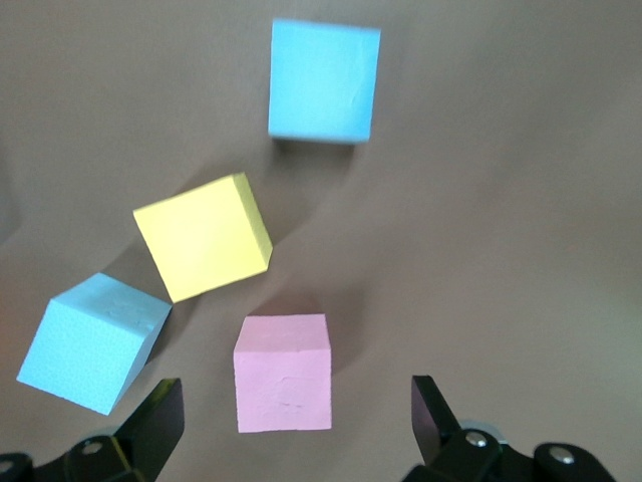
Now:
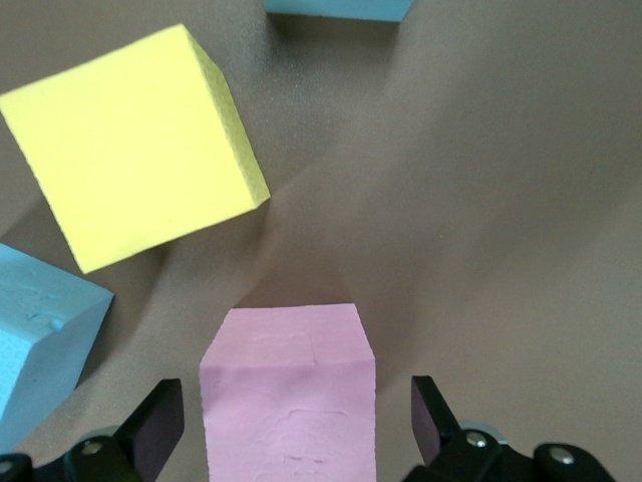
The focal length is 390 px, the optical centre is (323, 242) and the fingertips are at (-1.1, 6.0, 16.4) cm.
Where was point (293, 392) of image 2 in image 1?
[285, 367]
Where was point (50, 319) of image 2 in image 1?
[146, 324]
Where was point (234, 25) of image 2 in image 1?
[252, 144]
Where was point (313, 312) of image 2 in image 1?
[298, 320]
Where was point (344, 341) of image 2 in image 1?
[315, 339]
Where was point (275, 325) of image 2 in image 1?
[274, 328]
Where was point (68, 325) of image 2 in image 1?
[155, 328]
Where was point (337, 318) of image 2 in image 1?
[312, 324]
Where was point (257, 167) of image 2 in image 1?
[266, 235]
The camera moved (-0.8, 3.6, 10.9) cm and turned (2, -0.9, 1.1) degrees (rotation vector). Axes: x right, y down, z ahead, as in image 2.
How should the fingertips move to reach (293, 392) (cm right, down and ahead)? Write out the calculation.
Same point in image 1: (285, 367)
Lens distortion: small
Corrected for the turn = (285, 367) rotated by (-2, 0.9, -1.1) degrees = (293, 383)
Shift in y = 383 - 392 = -9 px, too small to triangulate
Depth ≈ 13.2 cm
Right of the camera = (x - centre x) · depth / focal length = (293 - 323) · 13.2 / 390 = -1.0 cm
Down from the camera = (y - centre y) · depth / focal length = (392 - 242) · 13.2 / 390 = 5.1 cm
From the fingertips = (right, down, depth) - fingertips = (-1.0, 5.1, 13.2) - (-1.1, 6.0, 16.4) = (0.1, -0.9, -3.2) cm
Between the fingers? maybe
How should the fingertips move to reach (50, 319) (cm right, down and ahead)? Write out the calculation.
Same point in image 1: (146, 324)
Lens distortion: small
Corrected for the turn = (146, 324) rotated by (-2, 0.9, -1.1) degrees = (154, 341)
Shift in x = 154 - 50 = 104 px
Pixels from centre = 154 - 323 = -169 px
Depth = (focal length · move right - pixels from centre · move ahead) / shift = (390 · (-0.8) - (-169) · 10.9) / 104 = (-312 - (-1842.1)) / 104 = 1530.1 / 104 = 14.7 cm
Right of the camera = (x - centre x) · depth / focal length = (50 - 323) · 14.7 / 390 = -10.3 cm
Down from the camera = (y - centre y) · depth / focal length = (319 - 242) · 14.7 / 390 = 2.9 cm
From the fingertips = (right, down, depth) - fingertips = (-10.3, 2.9, 14.7) - (-1.1, 6.0, 16.4) = (-9.2, -3.1, -1.7) cm
Between the fingers? no
